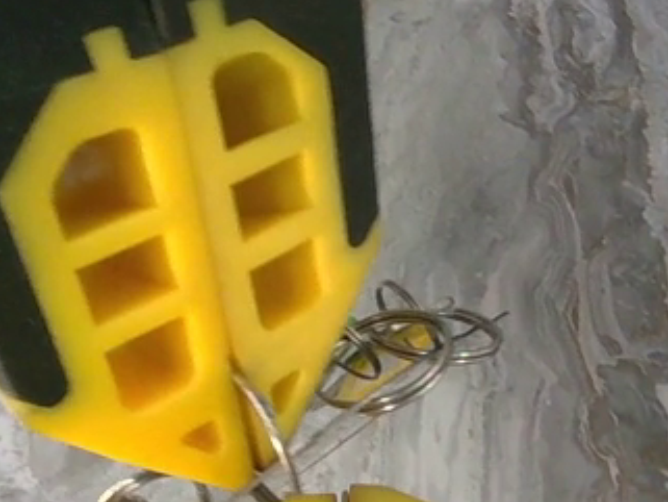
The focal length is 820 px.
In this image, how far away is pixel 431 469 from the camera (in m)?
0.282

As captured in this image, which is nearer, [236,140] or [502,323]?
[236,140]

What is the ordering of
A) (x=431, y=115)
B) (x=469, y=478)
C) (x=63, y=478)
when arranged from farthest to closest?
(x=431, y=115) → (x=469, y=478) → (x=63, y=478)

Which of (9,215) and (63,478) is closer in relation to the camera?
(9,215)

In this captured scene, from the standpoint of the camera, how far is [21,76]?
7.6 centimetres

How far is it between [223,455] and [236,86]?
0.155 ft

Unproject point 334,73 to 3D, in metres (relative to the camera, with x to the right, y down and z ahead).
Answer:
(0.000, -0.021, 0.098)

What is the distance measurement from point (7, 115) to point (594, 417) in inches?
10.47

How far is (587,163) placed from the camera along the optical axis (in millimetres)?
339

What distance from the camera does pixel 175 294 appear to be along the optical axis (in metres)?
0.093

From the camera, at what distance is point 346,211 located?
0.349ft

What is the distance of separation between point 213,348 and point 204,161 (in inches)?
0.93

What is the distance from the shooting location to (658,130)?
0.352 m

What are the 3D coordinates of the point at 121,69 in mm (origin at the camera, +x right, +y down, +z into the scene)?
(-21, -18, 81)

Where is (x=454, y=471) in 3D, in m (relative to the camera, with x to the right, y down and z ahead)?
(0.042, 0.076, 0.283)

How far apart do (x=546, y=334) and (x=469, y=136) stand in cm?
8.7

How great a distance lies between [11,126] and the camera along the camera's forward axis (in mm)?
76

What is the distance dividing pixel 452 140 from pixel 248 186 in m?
0.243

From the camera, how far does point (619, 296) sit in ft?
1.044

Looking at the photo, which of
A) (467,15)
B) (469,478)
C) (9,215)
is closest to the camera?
(9,215)

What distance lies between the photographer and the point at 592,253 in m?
0.324

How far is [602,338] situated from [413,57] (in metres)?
0.139
